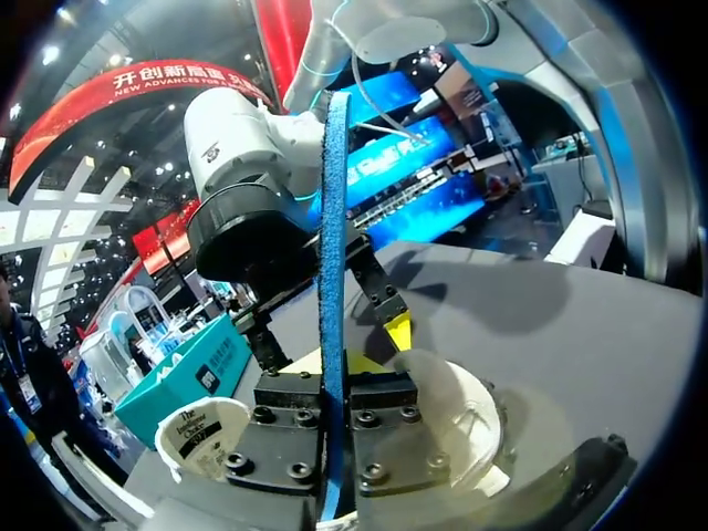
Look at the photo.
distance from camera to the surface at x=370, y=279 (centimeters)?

16.4 cm

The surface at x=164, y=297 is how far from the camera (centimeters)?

466.0 cm

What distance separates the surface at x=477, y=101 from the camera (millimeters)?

3052 mm

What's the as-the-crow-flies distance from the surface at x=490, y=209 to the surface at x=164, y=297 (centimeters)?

716.4 cm

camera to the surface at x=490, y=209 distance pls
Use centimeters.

278.9 cm

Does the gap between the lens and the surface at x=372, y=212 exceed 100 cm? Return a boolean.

True

